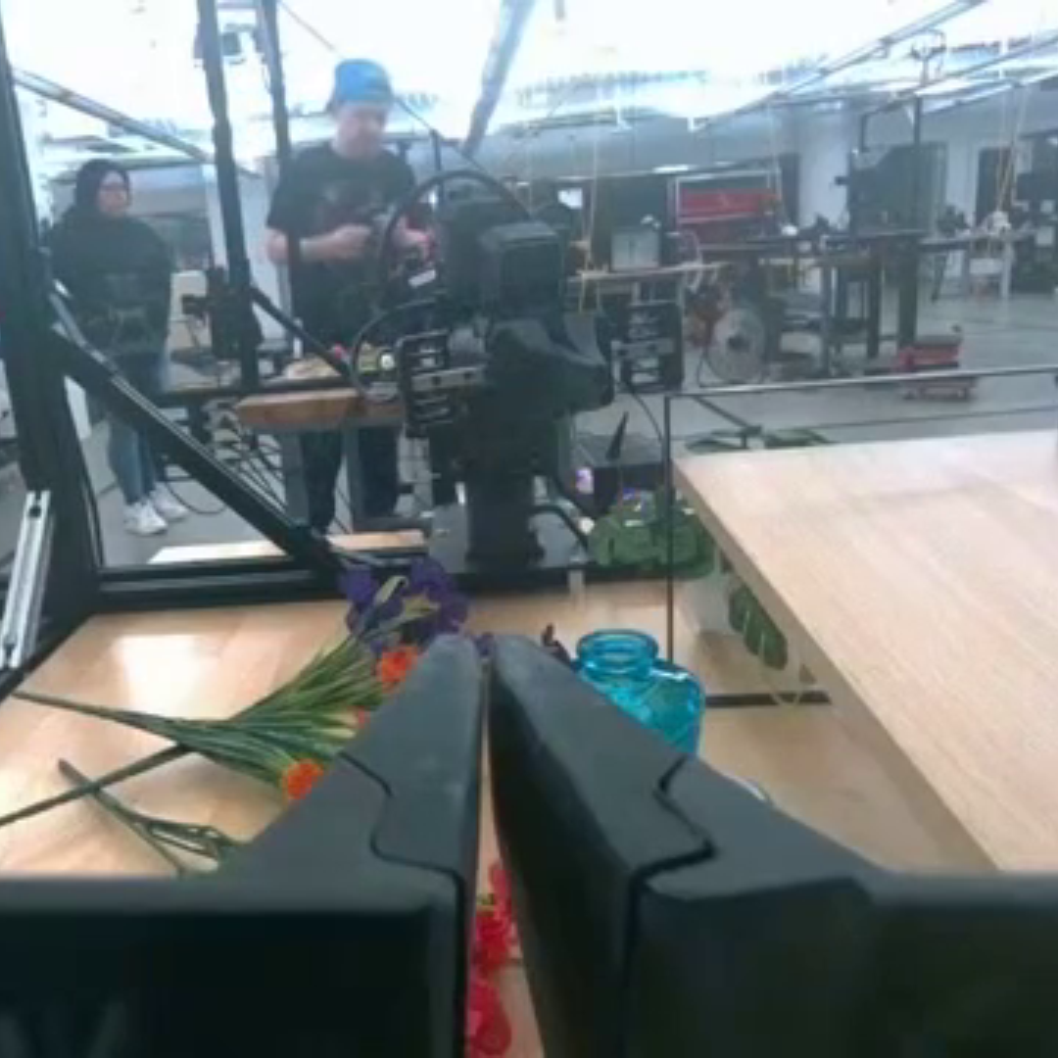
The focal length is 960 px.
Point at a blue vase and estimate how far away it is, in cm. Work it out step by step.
Position in the image: (656, 692)
Opposite edges: (586, 634), (702, 725)
Apparent size = √((702 - 586)² + (725 - 634)²) = 147 px
Actual size ≈ 5.8 cm
Distance from the camera = focal length × actual size / apparent size = 960 × 5.8 / 147 = 37.9 cm
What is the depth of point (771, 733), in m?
0.501
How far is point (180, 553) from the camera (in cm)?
87.5
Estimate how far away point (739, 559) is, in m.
0.353
